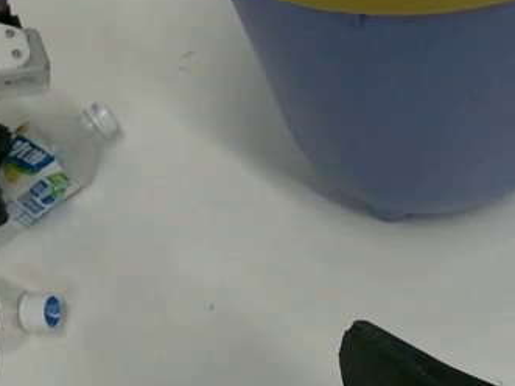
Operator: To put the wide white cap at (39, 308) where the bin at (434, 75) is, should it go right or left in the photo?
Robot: right
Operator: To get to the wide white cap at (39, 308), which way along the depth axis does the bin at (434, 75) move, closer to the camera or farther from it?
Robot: farther
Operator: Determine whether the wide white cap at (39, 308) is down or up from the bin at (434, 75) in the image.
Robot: down
